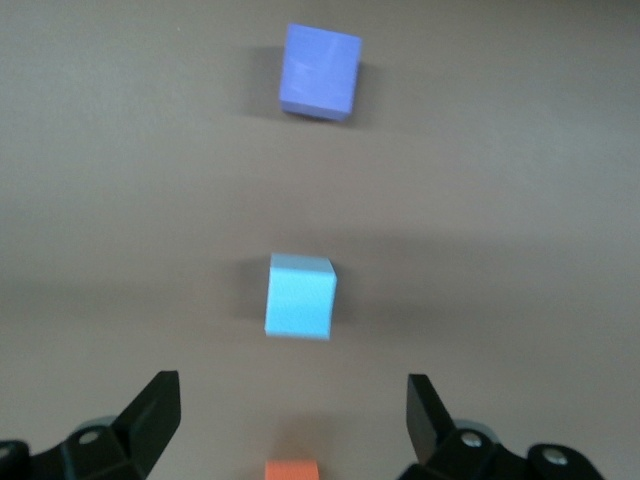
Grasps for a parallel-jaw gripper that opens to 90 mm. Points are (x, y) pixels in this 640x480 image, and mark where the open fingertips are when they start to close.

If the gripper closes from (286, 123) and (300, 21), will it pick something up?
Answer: Yes

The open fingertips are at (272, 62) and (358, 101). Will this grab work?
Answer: Yes

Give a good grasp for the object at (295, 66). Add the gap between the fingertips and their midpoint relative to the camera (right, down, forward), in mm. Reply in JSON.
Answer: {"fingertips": [[270, 70], [361, 86]], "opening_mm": 83, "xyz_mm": [-5, -147, 347]}

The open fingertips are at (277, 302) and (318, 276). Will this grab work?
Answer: No

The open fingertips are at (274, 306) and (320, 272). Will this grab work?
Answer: No

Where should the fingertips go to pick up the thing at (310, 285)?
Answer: [[258, 290], [339, 296]]

